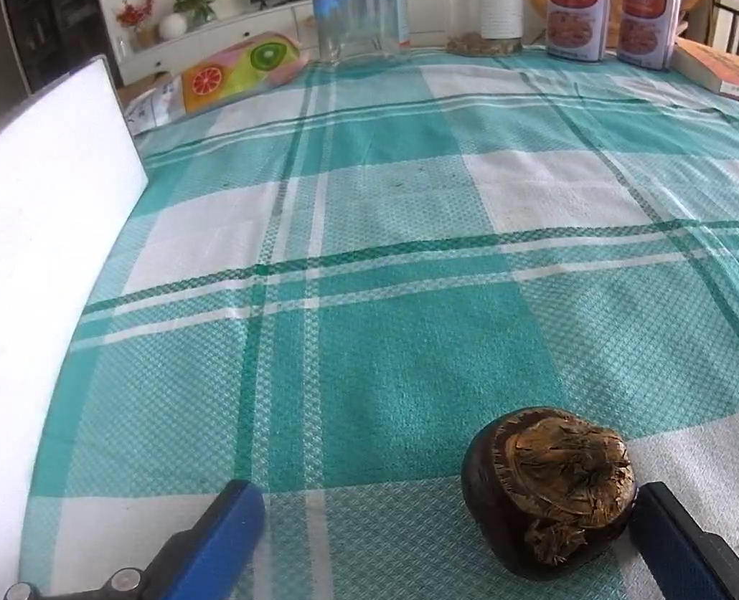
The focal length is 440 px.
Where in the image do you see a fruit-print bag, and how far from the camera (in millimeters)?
[234, 68], 359 millimeters

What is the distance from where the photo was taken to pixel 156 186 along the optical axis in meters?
0.271

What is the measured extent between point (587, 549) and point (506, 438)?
32mm

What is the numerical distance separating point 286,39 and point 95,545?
42.8cm

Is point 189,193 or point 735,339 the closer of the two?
point 735,339

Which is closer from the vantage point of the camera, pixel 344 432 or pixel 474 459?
pixel 474 459

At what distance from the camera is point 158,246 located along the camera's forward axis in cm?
21.4

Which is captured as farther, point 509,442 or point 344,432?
point 344,432

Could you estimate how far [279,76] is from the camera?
0.365 m

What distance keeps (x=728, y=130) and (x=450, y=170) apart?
0.841ft

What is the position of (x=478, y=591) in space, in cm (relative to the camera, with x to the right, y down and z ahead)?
(2.4, 6.9, 8.6)

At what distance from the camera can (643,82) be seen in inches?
12.78

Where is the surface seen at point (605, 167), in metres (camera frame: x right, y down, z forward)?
(0.124, -0.077, 0.209)

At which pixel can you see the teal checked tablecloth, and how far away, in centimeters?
(448,244), 17.6 centimeters

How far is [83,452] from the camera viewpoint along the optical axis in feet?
0.436

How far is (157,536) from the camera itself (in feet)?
0.354

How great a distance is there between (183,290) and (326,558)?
0.430ft

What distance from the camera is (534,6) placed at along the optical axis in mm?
370

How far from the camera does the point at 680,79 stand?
13.50 inches
